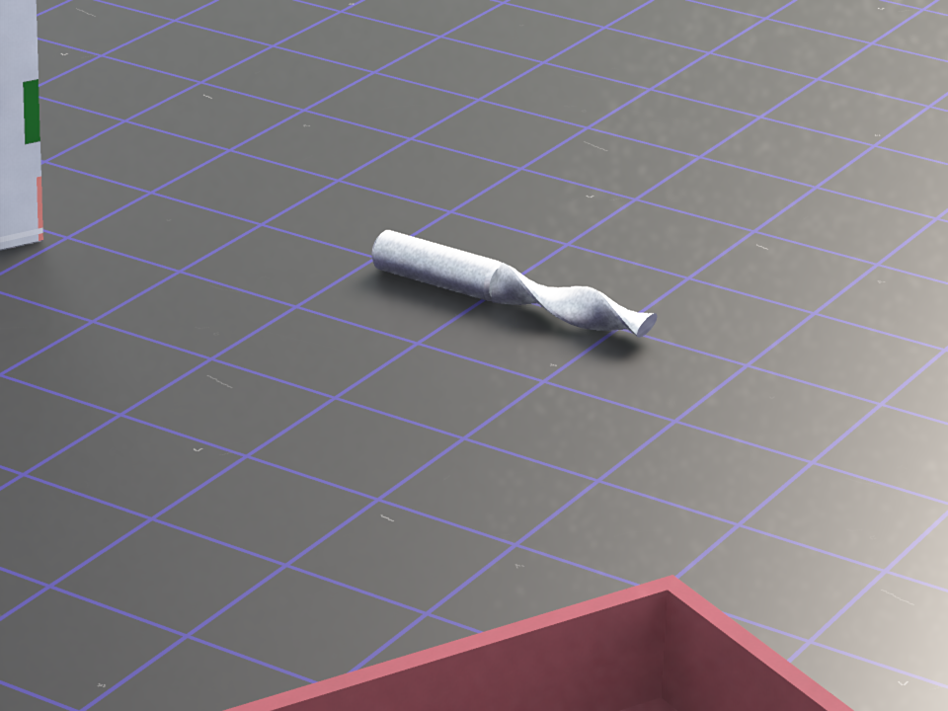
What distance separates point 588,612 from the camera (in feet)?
2.567

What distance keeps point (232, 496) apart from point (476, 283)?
0.446 feet

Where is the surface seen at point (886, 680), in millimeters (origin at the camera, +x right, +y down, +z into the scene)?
(99, 78, 821)

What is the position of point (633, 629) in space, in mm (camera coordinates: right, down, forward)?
(37, 63, 792)

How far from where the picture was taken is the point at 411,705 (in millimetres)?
763

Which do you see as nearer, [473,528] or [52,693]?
[52,693]

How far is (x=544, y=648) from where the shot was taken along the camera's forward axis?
0.779 metres

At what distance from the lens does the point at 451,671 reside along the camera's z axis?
0.766 metres

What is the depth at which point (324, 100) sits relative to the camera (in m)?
1.143

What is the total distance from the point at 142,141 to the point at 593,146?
0.478 ft

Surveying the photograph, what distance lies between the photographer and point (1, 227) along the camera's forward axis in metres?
1.024

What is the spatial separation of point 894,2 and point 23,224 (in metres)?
0.369

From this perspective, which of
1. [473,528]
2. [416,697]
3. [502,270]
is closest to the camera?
[416,697]

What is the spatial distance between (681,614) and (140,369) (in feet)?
0.745

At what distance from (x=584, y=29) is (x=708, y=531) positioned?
363mm

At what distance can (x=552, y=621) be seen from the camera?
77.8 centimetres

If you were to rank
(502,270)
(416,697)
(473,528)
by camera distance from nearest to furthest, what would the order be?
1. (416,697)
2. (473,528)
3. (502,270)

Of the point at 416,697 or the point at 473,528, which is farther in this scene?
the point at 473,528

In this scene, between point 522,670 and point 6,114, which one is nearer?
point 522,670

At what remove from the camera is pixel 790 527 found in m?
0.887

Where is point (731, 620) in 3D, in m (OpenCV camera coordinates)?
(0.059, 0.060, 0.781)

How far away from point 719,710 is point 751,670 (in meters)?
0.020

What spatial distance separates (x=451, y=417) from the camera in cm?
93.8
